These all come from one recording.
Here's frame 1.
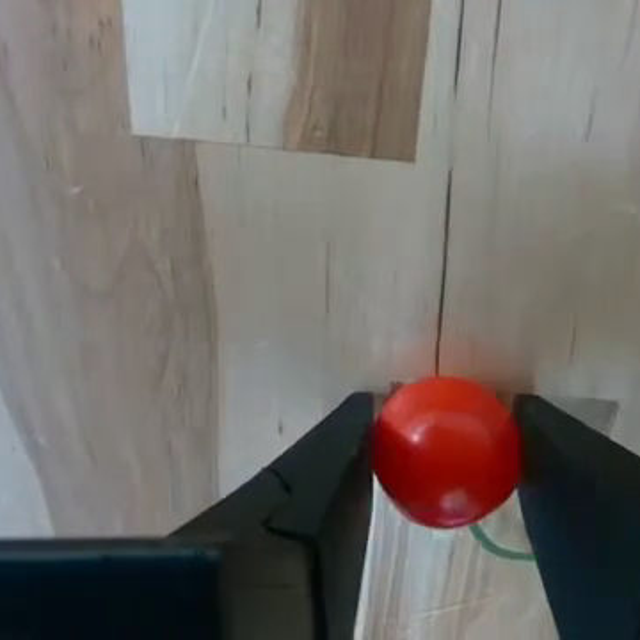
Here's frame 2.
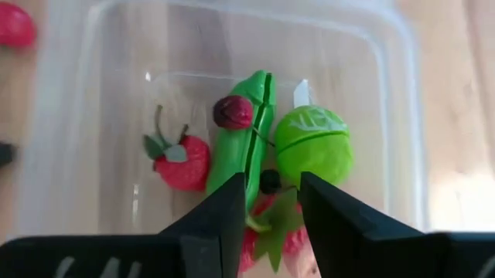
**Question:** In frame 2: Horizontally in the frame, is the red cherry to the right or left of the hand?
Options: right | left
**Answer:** left

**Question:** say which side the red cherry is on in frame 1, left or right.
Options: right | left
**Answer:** right

